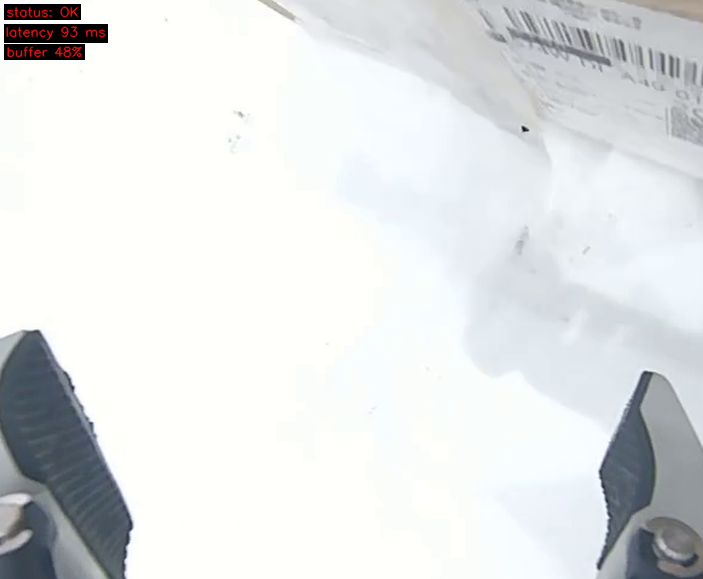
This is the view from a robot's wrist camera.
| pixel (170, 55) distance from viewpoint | 0.348 m |
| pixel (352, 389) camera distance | 0.297 m |
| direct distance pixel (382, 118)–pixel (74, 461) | 0.227 m |
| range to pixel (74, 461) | 0.098 m |
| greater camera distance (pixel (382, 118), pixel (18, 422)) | pixel (382, 118) |
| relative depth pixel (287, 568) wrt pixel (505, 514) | 0.057 m |
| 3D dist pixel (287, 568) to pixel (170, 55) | 0.305 m |
